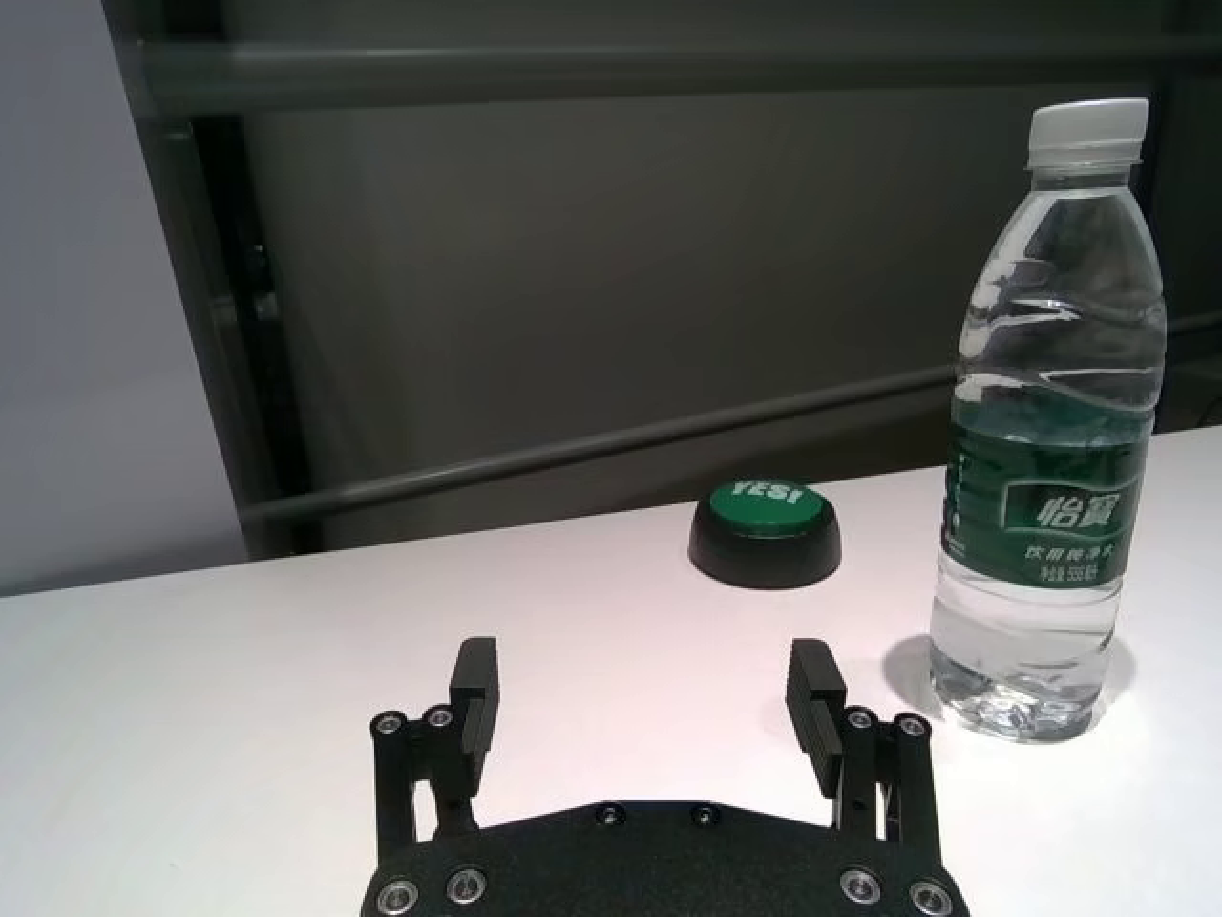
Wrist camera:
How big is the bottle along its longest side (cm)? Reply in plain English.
Maybe 22.3 centimeters.
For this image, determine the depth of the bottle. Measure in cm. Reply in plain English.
23.9 centimeters, roughly.
